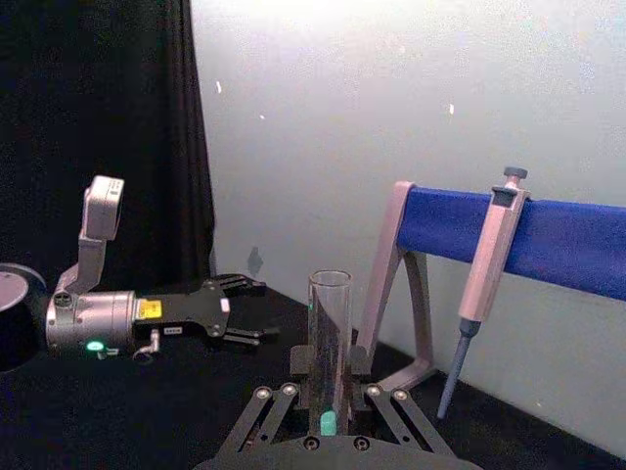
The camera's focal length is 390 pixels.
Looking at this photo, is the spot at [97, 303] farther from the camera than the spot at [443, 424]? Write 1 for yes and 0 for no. 0
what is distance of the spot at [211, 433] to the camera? 42.2 centimetres.
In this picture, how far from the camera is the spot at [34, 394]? 48.7 centimetres.
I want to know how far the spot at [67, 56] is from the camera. 83.0 centimetres.
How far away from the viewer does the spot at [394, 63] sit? 54.5 centimetres.
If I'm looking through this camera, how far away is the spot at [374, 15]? 56.1 centimetres.
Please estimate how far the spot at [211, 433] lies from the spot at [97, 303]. 18.7 centimetres.
